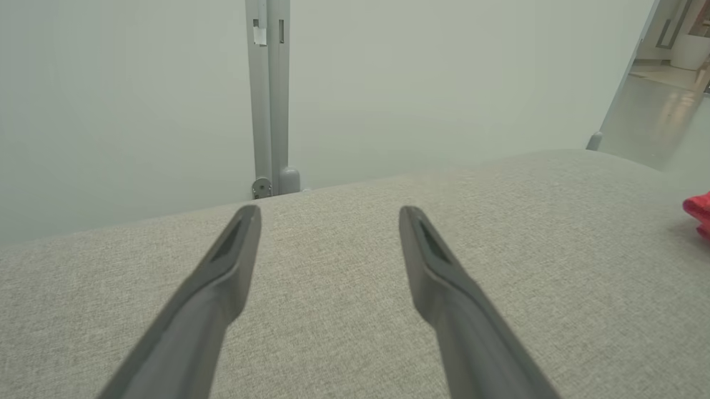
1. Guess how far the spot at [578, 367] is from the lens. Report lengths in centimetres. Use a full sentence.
The distance between the camera and the spot at [578, 367] comes out to 20 centimetres.
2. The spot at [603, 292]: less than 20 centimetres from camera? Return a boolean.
false
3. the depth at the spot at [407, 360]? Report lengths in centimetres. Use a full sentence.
The spot at [407, 360] is at a depth of 19 centimetres.
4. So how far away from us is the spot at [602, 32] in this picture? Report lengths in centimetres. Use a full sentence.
Measured from the camera, the spot at [602, 32] is 89 centimetres away.
